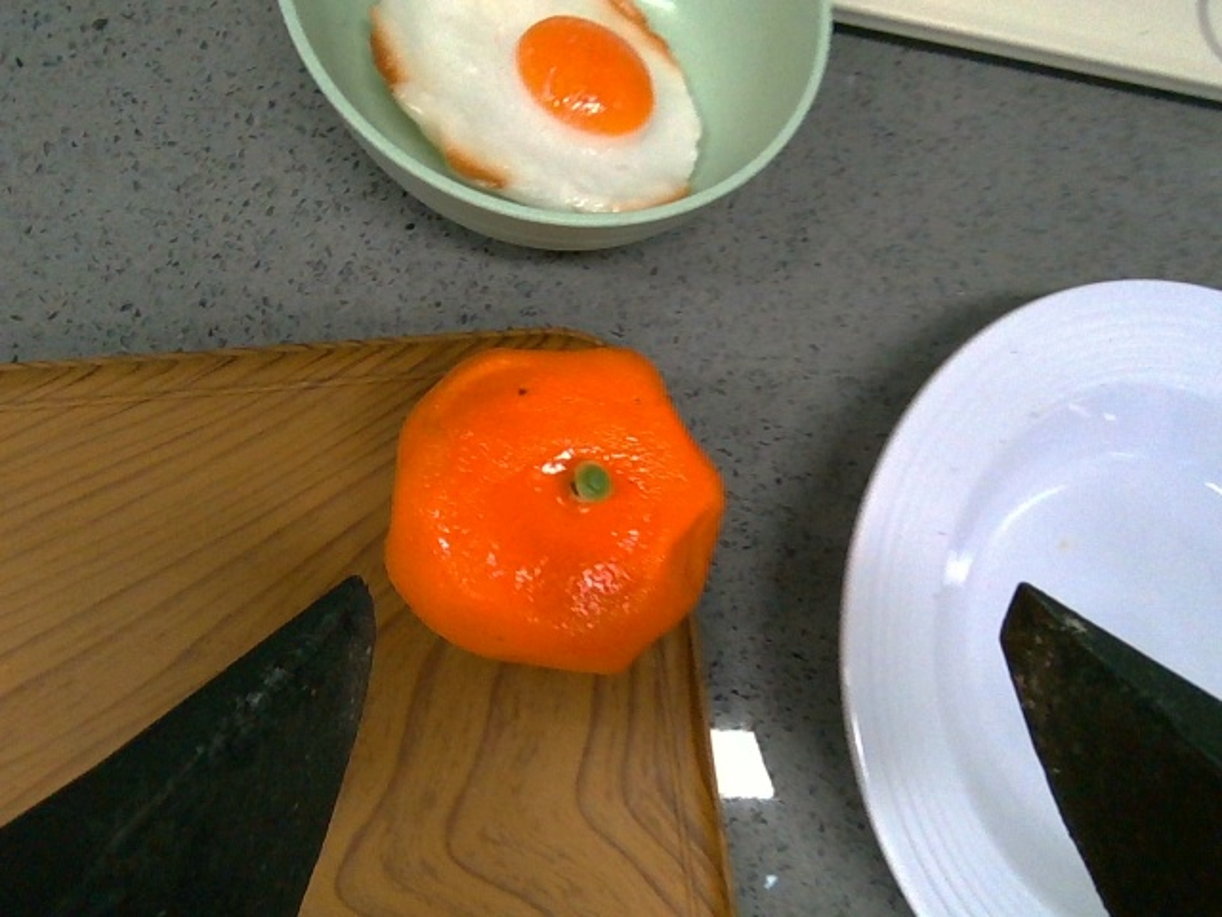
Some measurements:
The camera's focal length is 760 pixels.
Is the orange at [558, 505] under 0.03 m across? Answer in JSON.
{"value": false}

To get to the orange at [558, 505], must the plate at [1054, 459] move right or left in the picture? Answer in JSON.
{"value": "left"}

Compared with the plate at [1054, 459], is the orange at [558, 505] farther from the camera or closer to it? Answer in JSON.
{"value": "closer"}

